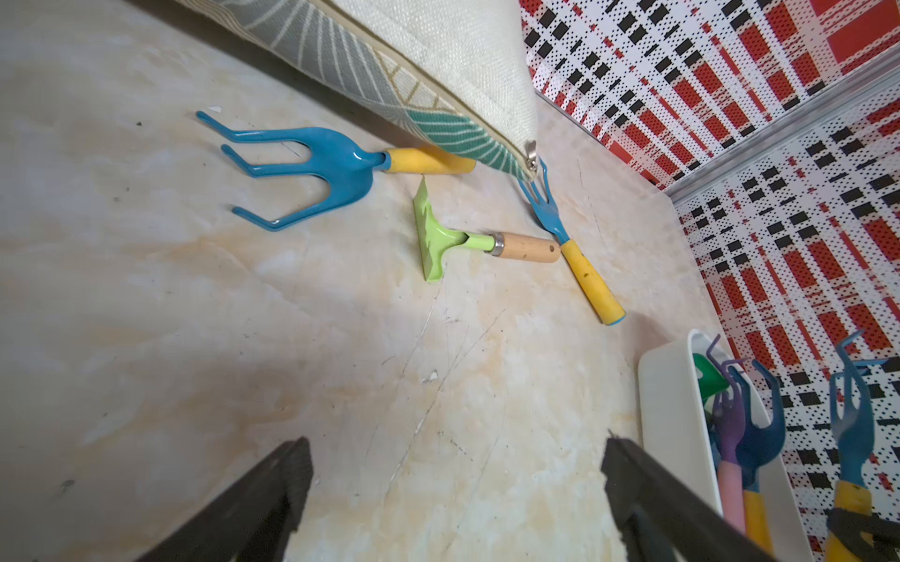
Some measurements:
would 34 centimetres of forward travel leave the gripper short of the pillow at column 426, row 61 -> No.
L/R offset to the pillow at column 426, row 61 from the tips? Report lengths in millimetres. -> Should be 16 millimetres to the left.
